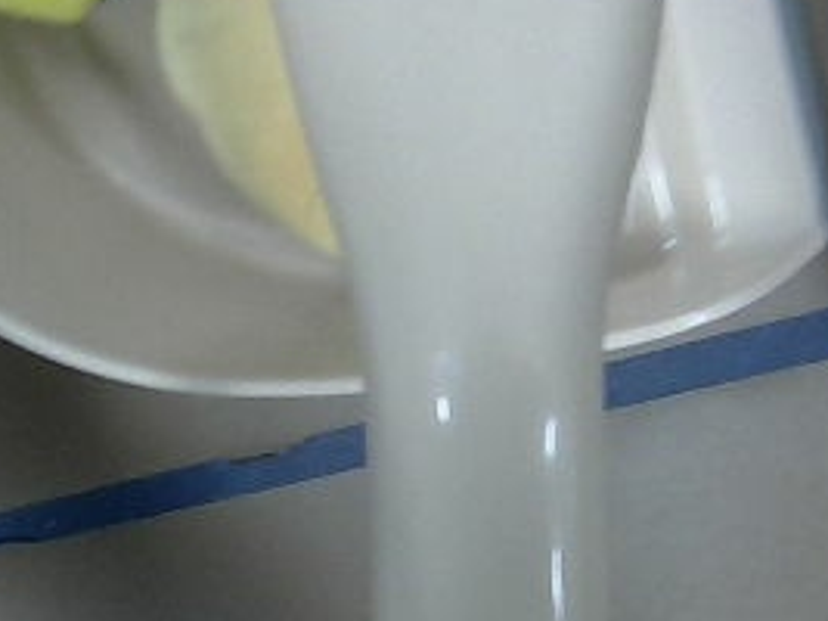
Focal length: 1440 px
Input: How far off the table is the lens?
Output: 27.6 cm.
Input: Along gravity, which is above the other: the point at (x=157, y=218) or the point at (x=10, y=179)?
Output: The point at (x=10, y=179).
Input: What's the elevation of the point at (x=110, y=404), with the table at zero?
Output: 0.0 cm.
